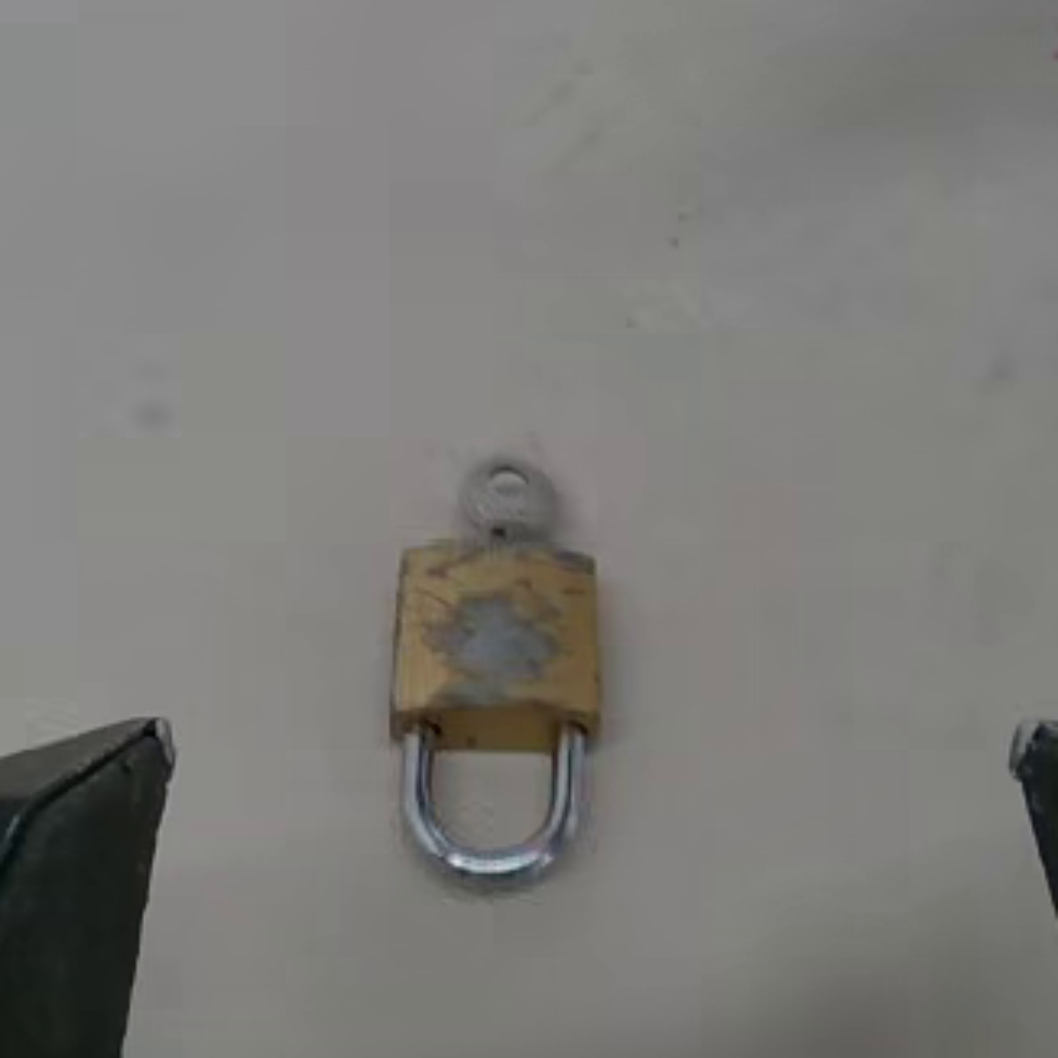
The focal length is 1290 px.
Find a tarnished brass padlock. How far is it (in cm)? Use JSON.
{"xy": [498, 634], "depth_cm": 14.5}
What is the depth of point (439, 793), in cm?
14.2
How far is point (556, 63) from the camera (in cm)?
20.6
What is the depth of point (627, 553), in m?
0.159
